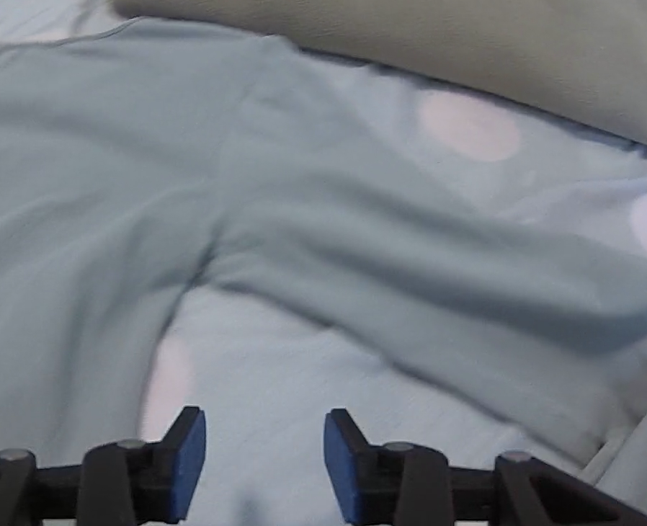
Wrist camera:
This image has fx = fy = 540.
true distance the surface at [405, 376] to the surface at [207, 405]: 91mm
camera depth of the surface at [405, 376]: 242mm
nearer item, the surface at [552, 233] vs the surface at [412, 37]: the surface at [552, 233]
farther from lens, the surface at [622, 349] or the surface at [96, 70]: the surface at [96, 70]
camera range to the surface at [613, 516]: 66mm
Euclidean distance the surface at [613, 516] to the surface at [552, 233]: 199mm
